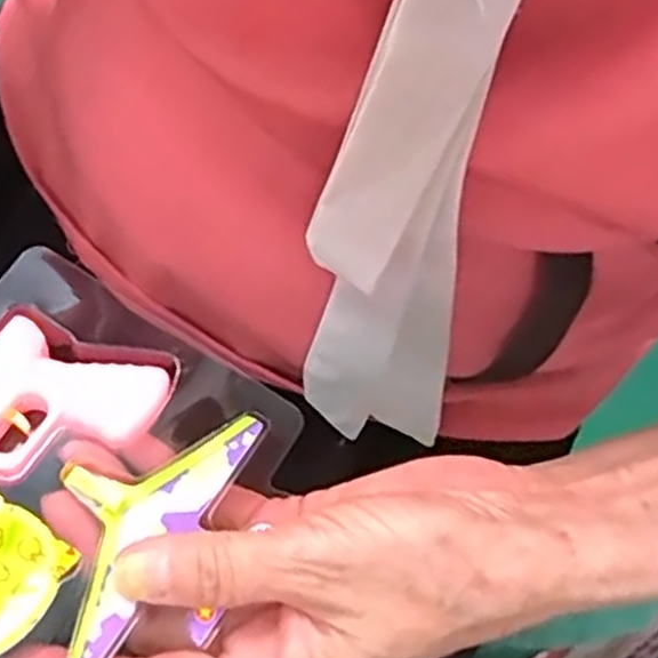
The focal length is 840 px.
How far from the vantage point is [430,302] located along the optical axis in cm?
30.8

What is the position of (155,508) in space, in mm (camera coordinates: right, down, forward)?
(-55, 57, 255)

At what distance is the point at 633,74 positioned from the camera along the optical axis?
0.220 m

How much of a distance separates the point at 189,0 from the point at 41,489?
15.5 centimetres

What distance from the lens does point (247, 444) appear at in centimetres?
27.2

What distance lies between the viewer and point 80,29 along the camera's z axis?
0.336 meters

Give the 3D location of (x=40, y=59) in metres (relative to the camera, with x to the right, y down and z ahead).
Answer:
(-0.132, -0.121, 0.377)

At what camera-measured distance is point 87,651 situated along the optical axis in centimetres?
22.9

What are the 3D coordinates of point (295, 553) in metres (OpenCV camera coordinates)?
(-0.010, 0.062, 0.226)

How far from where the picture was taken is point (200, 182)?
31.9 centimetres

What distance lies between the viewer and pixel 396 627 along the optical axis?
22.6 cm

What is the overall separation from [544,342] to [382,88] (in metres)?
0.156

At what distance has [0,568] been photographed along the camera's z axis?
0.765 ft

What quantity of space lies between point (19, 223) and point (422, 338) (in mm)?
208

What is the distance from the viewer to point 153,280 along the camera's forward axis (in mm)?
358

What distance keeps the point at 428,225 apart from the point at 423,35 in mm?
65

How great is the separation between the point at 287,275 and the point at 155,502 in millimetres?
105
